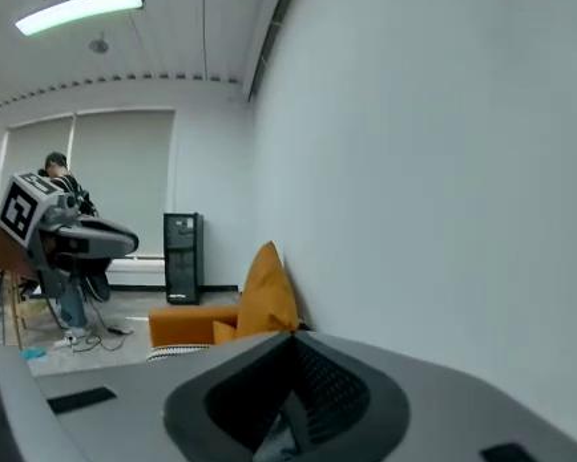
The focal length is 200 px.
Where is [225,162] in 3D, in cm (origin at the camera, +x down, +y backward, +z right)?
(-84.8, -237.6, -78.1)

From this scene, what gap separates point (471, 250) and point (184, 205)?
262.0cm

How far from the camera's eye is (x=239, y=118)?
7.817ft

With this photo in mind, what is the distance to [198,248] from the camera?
2.141 metres

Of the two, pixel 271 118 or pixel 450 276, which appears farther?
pixel 271 118

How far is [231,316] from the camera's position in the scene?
906 mm

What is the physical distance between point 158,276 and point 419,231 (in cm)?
278.4

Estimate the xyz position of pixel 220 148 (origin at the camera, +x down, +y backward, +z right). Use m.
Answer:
(-1.038, -2.359, -0.855)

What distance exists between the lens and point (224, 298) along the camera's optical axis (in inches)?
90.18

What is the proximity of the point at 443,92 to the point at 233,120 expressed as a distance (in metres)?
2.625

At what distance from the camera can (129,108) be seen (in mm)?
2034

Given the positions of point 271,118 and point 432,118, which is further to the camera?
point 271,118

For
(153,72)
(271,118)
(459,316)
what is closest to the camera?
(459,316)

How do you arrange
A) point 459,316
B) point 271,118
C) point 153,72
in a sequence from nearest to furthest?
point 459,316
point 271,118
point 153,72

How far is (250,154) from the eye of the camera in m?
2.420

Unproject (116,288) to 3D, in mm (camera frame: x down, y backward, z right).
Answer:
(739, -2139, -2273)

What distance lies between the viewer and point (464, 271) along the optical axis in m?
0.222

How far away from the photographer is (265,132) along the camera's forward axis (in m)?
1.626

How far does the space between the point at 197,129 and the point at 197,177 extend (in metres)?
0.626

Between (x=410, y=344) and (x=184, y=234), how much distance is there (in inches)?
85.28

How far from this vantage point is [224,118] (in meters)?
2.344

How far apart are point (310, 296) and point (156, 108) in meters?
2.943

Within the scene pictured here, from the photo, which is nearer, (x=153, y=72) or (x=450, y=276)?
(x=450, y=276)
